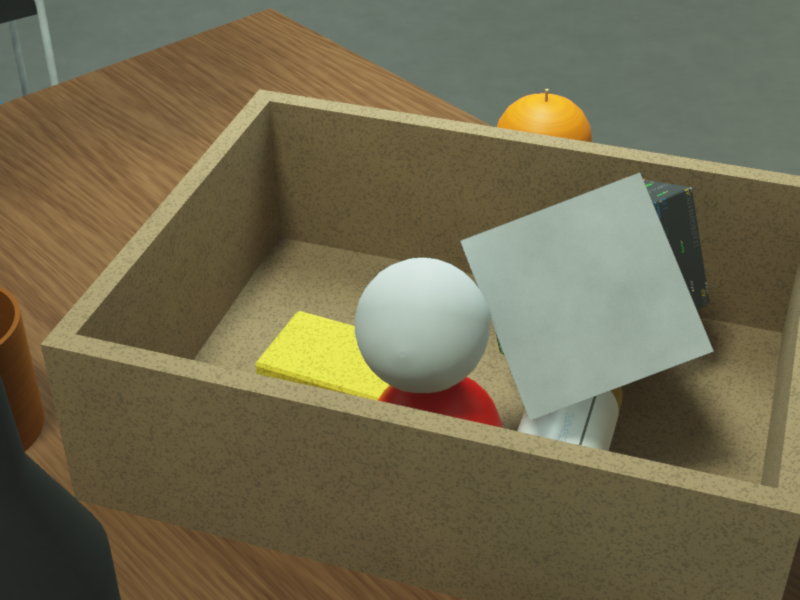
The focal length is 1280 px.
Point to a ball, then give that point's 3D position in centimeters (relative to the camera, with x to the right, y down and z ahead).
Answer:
(422, 325), at (1.2, 1.3, 66.7)

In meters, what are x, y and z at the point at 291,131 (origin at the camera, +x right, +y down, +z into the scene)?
(-0.077, -0.120, 0.910)

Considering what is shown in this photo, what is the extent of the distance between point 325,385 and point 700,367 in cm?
25.3

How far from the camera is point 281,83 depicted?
117.2cm

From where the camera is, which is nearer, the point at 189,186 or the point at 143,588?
the point at 143,588

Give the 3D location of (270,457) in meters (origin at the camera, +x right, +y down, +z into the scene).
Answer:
(-0.069, 0.084, 0.683)

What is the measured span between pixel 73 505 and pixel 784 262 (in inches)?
21.20

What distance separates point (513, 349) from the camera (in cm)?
70.6

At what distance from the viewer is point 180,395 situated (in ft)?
2.22

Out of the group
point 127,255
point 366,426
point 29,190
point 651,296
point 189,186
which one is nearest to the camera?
point 366,426

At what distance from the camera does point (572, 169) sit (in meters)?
0.86

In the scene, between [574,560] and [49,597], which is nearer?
[49,597]

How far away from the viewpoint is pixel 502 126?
1.00 meters

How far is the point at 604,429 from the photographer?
745 millimetres

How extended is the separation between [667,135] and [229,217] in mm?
1571

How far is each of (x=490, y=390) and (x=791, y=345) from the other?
0.645 feet

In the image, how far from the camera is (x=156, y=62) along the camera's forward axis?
1.21 metres

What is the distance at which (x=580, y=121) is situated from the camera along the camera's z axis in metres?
1.00
